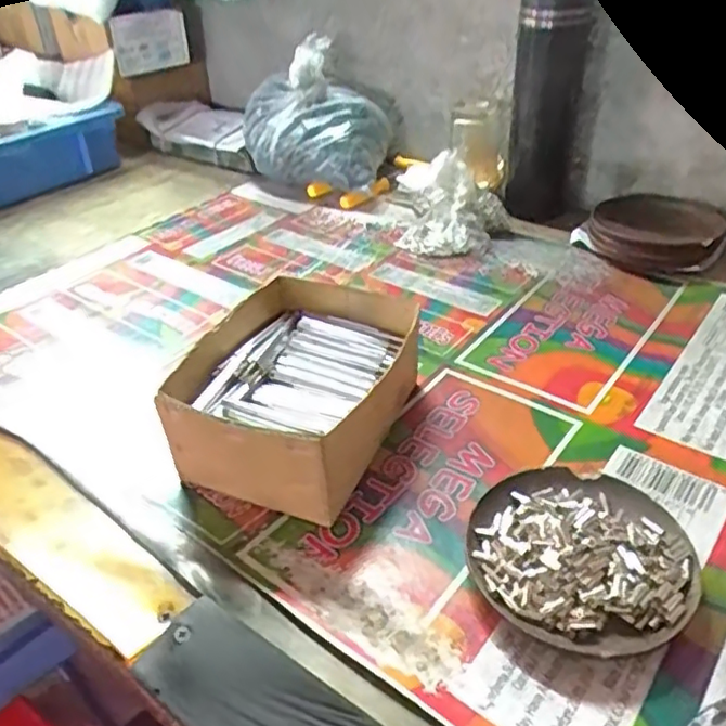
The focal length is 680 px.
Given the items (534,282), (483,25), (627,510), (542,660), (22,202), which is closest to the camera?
(542,660)

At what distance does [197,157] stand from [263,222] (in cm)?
20.9

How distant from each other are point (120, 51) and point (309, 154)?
0.277 m

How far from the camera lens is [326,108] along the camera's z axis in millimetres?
730

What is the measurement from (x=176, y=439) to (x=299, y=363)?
0.115m

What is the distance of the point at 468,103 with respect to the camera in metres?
0.701

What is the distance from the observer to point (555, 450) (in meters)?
0.435

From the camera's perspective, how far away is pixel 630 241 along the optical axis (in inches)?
23.13

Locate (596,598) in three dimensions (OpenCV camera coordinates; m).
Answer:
(0.113, 0.114, 0.327)

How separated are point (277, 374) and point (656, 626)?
0.872 feet

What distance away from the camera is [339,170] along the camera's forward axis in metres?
0.715

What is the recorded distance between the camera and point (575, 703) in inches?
12.08

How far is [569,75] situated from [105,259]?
1.595 ft

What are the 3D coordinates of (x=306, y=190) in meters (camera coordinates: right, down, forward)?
(-0.063, -0.192, 0.751)

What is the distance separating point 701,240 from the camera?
22.64 inches

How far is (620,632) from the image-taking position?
325 mm

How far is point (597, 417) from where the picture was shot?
18.11 inches

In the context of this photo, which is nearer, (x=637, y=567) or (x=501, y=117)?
(x=637, y=567)

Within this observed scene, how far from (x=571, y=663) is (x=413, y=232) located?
439 mm

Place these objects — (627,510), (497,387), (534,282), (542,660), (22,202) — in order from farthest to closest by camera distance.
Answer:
(22,202), (534,282), (497,387), (627,510), (542,660)

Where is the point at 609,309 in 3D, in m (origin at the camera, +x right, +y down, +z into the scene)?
(0.206, -0.045, 0.566)

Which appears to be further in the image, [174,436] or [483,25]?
[483,25]

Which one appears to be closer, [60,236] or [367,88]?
[60,236]
